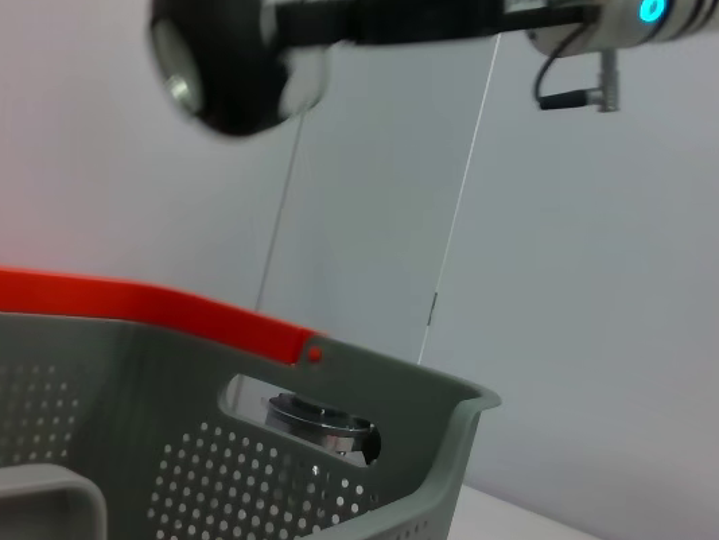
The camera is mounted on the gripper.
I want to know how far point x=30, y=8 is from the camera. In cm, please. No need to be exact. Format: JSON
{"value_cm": 44}
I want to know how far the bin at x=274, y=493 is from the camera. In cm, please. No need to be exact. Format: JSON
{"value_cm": 48}
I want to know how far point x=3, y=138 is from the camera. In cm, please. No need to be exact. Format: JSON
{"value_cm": 45}
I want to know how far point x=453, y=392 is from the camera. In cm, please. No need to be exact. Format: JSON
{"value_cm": 42}
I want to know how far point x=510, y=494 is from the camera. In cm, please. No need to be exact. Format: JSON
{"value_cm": 96}
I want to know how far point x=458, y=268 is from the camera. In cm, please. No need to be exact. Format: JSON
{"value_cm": 102}
